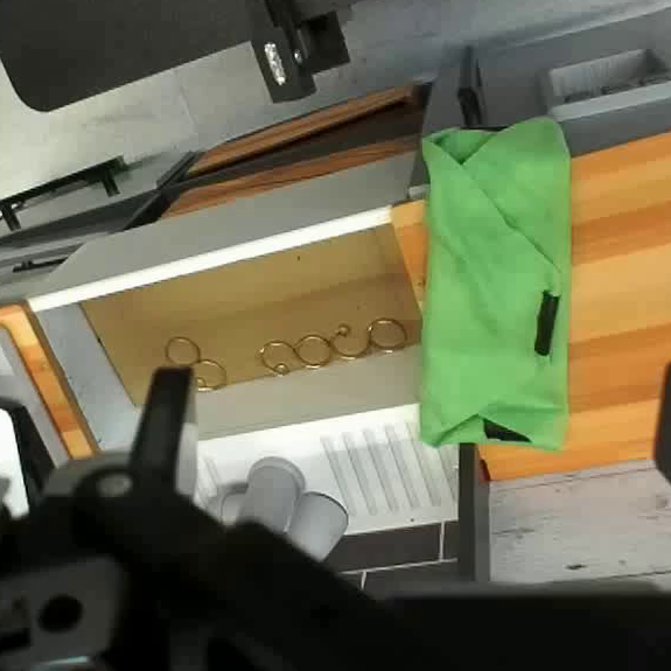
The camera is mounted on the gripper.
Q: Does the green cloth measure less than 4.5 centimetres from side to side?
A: no
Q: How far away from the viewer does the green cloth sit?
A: It's roughly 58.6 centimetres from the lens.
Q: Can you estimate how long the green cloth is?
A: 24.0 centimetres.
